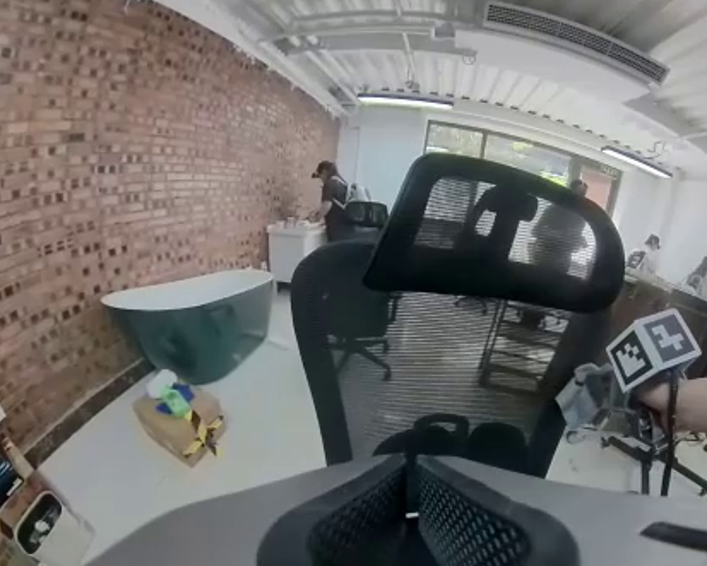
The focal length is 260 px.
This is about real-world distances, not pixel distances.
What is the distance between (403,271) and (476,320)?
0.377ft

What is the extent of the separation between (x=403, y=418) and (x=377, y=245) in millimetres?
236

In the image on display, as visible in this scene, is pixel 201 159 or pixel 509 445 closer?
pixel 509 445

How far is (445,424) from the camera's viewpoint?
0.320 metres

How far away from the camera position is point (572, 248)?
0.808 feet

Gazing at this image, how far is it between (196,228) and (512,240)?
2.017 metres

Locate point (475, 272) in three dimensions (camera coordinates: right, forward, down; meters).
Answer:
(0.136, 0.270, -0.014)

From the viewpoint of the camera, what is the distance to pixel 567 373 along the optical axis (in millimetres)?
290

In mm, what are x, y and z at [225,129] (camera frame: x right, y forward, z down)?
(-971, 1769, -1128)

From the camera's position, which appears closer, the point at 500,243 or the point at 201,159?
the point at 500,243

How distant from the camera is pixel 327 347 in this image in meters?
0.314

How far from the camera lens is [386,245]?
272 mm

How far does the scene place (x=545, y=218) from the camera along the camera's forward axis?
247 mm

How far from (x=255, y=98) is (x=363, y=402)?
8.116 feet

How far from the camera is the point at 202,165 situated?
168.8cm

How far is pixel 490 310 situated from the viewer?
28.5cm

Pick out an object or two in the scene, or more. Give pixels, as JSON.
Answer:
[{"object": "cloth", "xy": [588, 394]}]

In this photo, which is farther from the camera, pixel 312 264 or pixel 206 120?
pixel 206 120
